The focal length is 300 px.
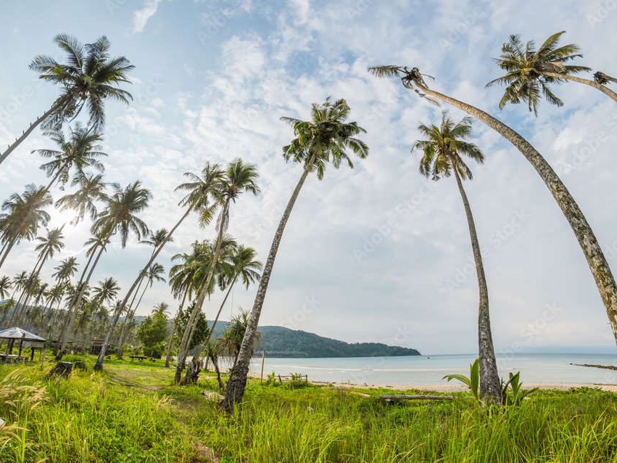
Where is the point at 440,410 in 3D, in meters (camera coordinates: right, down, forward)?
(2.83, 3.83, 6.47)

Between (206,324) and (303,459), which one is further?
(206,324)

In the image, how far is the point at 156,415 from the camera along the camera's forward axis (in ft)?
16.5

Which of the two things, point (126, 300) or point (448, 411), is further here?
point (126, 300)

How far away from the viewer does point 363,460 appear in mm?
3067

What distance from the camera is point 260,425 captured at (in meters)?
4.03

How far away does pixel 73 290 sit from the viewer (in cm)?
5725

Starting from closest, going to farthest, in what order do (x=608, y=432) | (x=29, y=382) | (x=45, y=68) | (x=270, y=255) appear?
(x=608, y=432)
(x=29, y=382)
(x=270, y=255)
(x=45, y=68)

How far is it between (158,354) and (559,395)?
46.8 metres

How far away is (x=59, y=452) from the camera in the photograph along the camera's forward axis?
3.37 meters

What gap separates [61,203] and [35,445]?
2689 cm

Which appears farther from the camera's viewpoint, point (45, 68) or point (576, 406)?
point (45, 68)

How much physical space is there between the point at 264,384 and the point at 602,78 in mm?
23868

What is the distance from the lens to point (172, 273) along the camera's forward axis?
31497 millimetres

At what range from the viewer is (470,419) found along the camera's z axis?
3.83m

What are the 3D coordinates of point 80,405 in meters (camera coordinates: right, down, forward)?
(-4.06, 3.09, 5.48)

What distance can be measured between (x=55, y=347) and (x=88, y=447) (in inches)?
1566

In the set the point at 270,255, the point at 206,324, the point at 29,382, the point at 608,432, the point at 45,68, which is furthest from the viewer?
the point at 206,324

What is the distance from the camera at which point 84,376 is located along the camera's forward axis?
995 centimetres

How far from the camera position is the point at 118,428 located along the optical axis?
14.3ft

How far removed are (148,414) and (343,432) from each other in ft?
11.0

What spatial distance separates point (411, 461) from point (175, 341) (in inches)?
1678

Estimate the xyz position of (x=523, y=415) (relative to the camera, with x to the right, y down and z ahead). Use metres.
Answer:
(2.54, 2.17, 3.55)
